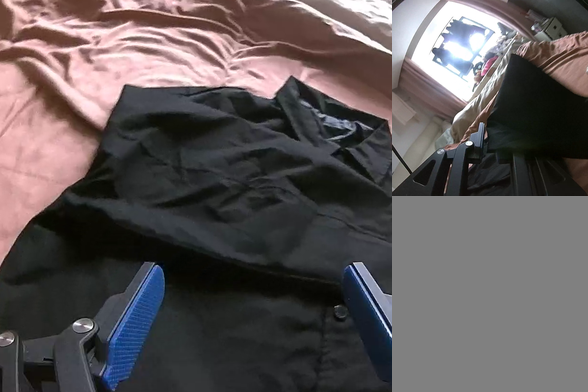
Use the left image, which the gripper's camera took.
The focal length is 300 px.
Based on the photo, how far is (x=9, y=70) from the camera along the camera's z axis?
0.34 m

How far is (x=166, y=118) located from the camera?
28.3 centimetres

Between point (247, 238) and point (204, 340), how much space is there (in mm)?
85

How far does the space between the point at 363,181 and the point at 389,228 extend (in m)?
0.06

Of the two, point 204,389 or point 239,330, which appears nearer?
point 204,389

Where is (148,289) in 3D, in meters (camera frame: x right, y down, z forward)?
(-0.018, 0.033, 0.101)

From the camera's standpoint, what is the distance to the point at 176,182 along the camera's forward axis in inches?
9.96

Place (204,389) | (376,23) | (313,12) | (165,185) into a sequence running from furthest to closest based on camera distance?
(376,23), (313,12), (165,185), (204,389)

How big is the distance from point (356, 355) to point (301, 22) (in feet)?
1.88

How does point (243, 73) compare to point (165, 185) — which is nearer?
point (165, 185)

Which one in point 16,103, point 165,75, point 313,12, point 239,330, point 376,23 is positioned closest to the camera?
point 239,330

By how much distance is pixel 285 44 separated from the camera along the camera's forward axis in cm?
48.4

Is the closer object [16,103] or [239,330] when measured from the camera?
[239,330]

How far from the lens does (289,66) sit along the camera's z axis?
462 mm

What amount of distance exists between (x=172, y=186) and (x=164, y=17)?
39.0cm

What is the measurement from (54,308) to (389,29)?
0.92 meters

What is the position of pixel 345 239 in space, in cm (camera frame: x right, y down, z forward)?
(14.0, 4.2, 25.1)

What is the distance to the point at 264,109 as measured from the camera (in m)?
0.33

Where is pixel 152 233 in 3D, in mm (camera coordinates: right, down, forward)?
(-32, 27, 212)

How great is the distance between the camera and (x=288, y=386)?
16.7cm

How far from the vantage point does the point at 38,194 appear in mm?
239

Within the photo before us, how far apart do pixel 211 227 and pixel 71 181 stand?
13.5cm

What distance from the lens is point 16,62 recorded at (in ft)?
1.15
